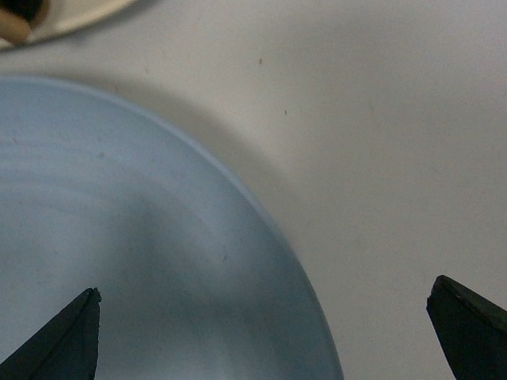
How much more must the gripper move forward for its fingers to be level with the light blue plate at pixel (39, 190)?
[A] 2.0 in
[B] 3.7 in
[A]
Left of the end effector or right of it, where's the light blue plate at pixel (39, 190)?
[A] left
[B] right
[A]
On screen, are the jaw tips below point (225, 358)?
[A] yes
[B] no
[B]
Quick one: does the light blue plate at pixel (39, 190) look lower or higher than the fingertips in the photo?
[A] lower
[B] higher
[B]
